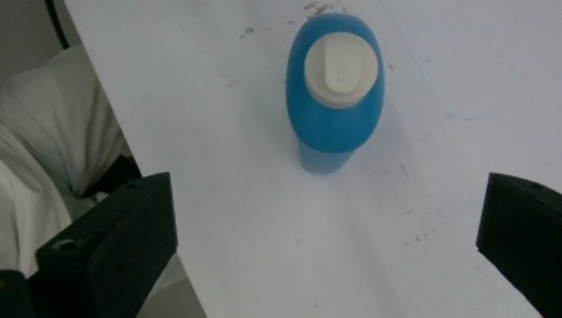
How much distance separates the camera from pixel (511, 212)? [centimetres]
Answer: 8.0 cm, roughly.
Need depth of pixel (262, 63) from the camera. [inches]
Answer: Roughly 13.7 in from the viewpoint.
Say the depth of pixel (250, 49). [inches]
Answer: 13.7 in from the camera.
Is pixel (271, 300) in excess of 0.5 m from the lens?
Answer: No.
